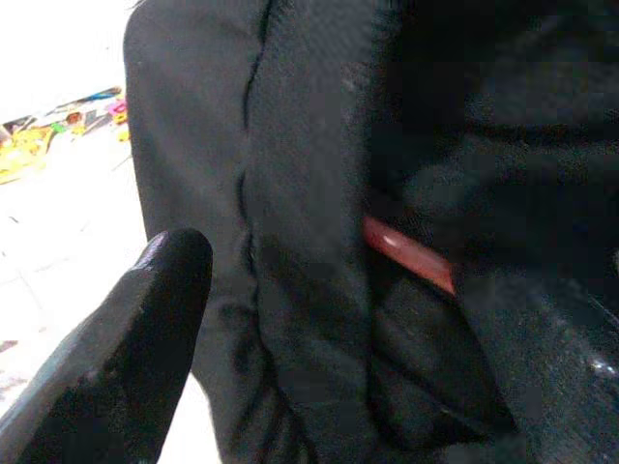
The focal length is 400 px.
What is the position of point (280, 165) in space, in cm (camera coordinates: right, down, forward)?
(-0.8, -1.6, 9.3)

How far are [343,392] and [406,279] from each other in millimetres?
42

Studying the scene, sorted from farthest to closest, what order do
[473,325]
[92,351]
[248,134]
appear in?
[248,134] > [473,325] > [92,351]

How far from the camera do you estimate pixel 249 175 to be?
0.365 feet

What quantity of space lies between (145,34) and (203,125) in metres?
0.037

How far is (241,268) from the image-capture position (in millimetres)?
126

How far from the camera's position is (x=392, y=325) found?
11.9 centimetres

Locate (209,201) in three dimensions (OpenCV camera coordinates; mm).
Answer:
(-33, -9, 125)

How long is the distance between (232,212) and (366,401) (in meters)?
0.073

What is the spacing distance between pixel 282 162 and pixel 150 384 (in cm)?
5.3

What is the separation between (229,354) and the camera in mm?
131

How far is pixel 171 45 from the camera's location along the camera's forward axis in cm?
11.3

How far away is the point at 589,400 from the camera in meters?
0.061

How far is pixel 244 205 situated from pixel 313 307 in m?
0.037

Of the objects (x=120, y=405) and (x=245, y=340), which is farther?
(x=245, y=340)

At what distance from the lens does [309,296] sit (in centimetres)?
11.6

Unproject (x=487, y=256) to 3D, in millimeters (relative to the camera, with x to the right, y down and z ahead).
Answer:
(37, 5, 85)

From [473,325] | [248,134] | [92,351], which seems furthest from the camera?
[248,134]

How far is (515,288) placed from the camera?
7.3 cm

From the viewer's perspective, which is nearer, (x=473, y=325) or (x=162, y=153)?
(x=473, y=325)

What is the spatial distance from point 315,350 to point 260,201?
0.050m

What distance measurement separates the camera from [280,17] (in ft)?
0.263

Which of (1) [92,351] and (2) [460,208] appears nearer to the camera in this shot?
(1) [92,351]
